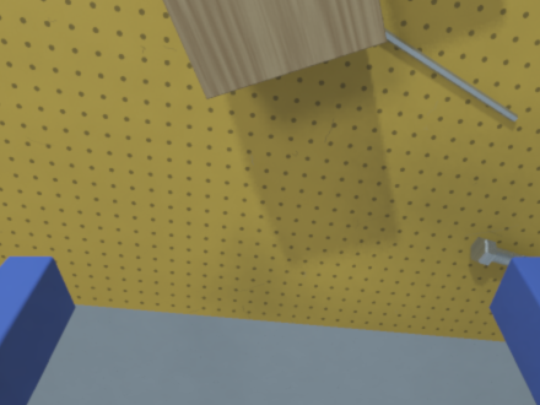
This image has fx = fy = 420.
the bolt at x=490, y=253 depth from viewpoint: 0.21 m
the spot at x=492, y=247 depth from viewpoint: 0.21 m
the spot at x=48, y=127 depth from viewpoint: 0.19 m
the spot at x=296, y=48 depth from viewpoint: 0.11 m
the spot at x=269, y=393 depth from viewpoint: 1.51 m
